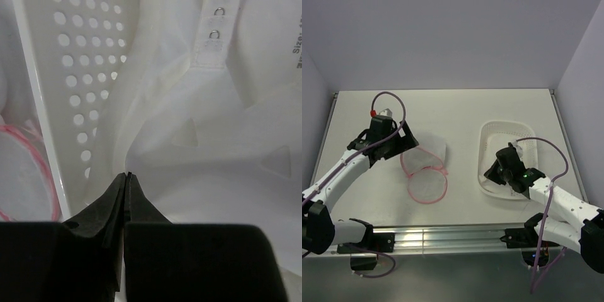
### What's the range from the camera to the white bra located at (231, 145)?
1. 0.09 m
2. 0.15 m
2

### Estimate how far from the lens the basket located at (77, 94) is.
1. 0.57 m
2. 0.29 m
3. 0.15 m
3

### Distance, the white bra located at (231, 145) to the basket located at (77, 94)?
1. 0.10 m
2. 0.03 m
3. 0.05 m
1

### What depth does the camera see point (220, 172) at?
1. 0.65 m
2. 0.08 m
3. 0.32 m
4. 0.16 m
4

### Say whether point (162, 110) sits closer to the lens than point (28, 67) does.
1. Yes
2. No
2

